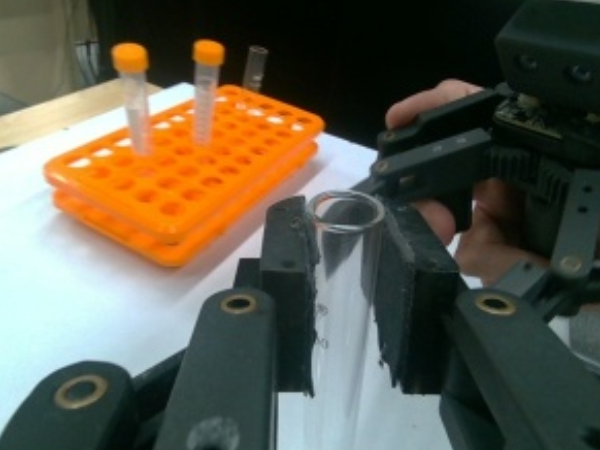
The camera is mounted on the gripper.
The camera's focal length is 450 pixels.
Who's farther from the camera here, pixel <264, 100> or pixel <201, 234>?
I'd go with pixel <264, 100>.
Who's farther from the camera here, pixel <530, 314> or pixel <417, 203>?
I'd go with pixel <417, 203>.
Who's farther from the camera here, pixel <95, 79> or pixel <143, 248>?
I'd go with pixel <95, 79>.
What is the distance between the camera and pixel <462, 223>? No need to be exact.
Maybe 196 mm.
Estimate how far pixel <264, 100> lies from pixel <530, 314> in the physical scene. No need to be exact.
~435 mm
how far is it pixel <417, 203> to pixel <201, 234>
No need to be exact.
Straight line: 182 mm.
